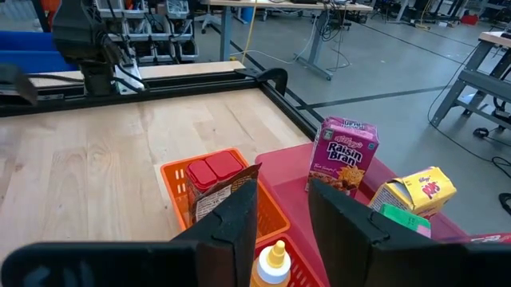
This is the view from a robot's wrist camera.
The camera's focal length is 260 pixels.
1. Which side of the image centre has room free of the purple Raisin Bran box at (346, 142), left or right?
left
2. To hide the purple Raisin Bran box at (346, 142), which half of the photo should you cover, the right or left?
right
